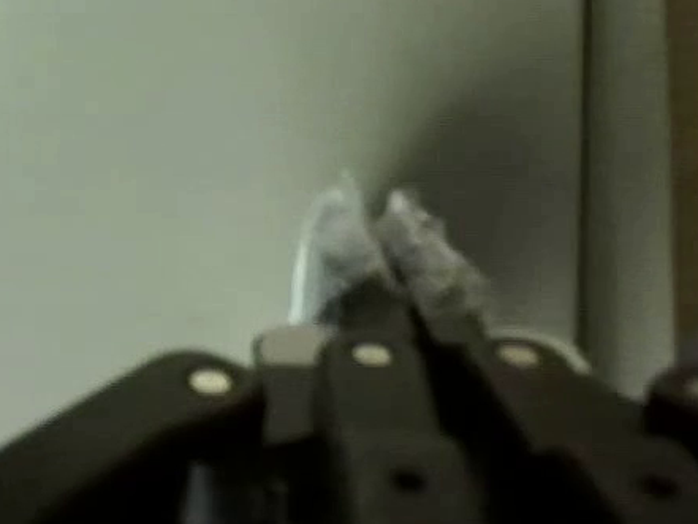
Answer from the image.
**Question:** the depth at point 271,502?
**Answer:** roughly 0.125 m

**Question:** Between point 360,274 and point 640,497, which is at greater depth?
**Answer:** point 360,274

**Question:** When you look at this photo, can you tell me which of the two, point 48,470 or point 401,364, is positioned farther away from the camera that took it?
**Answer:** point 401,364

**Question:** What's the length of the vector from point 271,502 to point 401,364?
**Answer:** roughly 0.021 m

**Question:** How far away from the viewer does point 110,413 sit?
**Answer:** roughly 0.112 m

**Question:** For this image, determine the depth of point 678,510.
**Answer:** roughly 0.102 m

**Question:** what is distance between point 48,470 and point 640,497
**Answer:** roughly 0.051 m

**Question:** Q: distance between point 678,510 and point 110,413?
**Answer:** roughly 0.051 m

